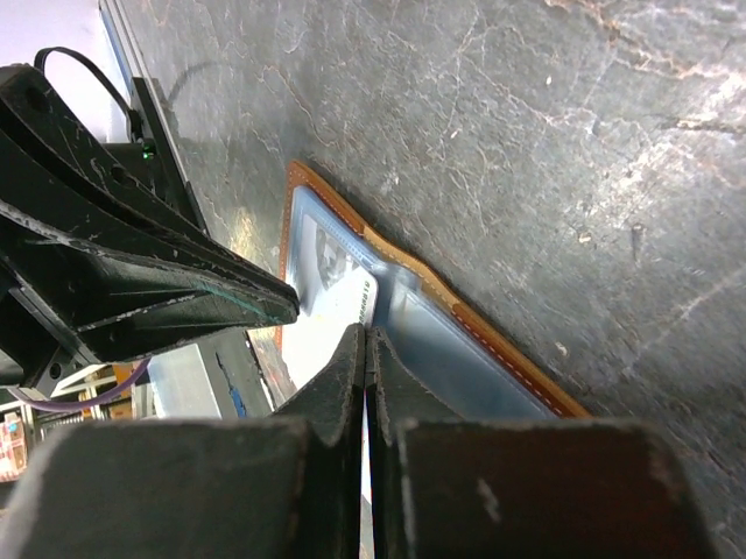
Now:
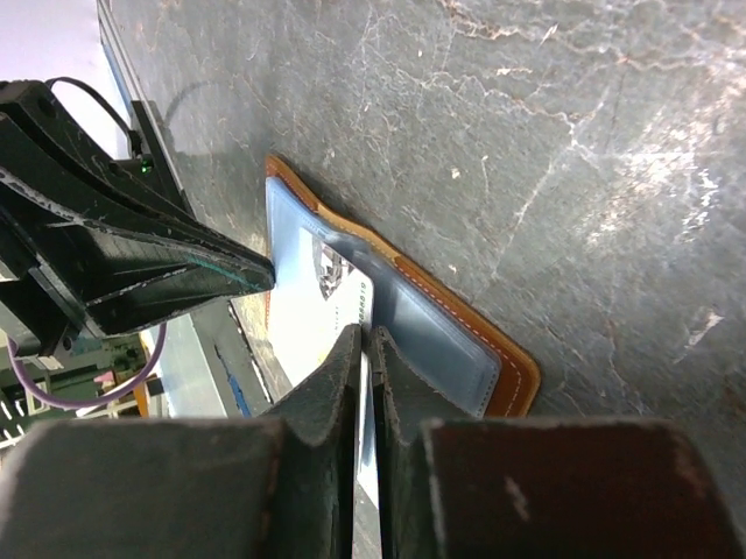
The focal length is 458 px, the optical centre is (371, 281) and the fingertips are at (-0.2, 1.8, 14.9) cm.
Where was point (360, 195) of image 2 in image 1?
[431, 234]
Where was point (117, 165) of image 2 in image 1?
[121, 169]
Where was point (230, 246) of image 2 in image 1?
[247, 271]
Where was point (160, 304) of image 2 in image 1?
[164, 329]
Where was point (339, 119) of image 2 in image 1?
[411, 141]
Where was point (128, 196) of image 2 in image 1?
[131, 208]
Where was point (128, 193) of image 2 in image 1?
[131, 205]
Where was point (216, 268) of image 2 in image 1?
[229, 297]
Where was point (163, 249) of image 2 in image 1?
[167, 274]
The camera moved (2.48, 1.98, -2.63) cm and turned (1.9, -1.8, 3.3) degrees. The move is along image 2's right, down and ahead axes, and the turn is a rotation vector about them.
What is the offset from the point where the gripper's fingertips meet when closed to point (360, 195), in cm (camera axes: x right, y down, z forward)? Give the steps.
Match in image 1: (431, 234)
Lens distortion: small
Without the rotation = (431, 234) rotated by (-1.9, 1.8, -3.3) degrees = (443, 245)
Disparity in x = 443 - 360 = 83 px
Pixels from centre = 443 - 371 = 72 px
Depth = (focal length * move right - pixels from centre * move ahead) / disparity = (458 * 2.48 - 72 * (-2.63)) / 83 = (1135.84 - (-189.36)) / 83 = 1325.2 / 83 = 16.0 cm
Right of the camera = (x - centre x) * depth / focal length = (360 - 371) * 16.0 / 458 = -0.4 cm
Down from the camera = (y - centre y) * depth / focal length = (195 - 281) * 16.0 / 458 = -3.0 cm
Offset = (right, down, depth) - fingertips = (-0.4, -3.0, 16.0) - (-0.2, 1.8, 14.9) = (-0.2, -4.8, 1.1) cm
Between the fingers? no
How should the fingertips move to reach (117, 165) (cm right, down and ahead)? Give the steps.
Match in image 1: (121, 169)
Lens distortion: small
Without the rotation = (121, 169) rotated by (-1.9, 1.8, -3.3) degrees = (136, 200)
Disparity in y = 200 - 165 = 35 px
Pixels from centre = 200 - 281 = -81 px
Depth = (focal length * move down - pixels from centre * move ahead) / disparity = (458 * 1.98 - (-81) * (-2.63)) / 35 = (906.84 - 213.03) / 35 = 693.81 / 35 = 19.8 cm
Right of the camera = (x - centre x) * depth / focal length = (117 - 371) * 19.8 / 458 = -11.0 cm
Down from the camera = (y - centre y) * depth / focal length = (165 - 281) * 19.8 / 458 = -5.0 cm
Offset = (right, down, depth) - fingertips = (-11.0, -5.0, 19.8) - (-0.2, 1.8, 14.9) = (-10.8, -6.8, 4.9) cm
Between the fingers? no
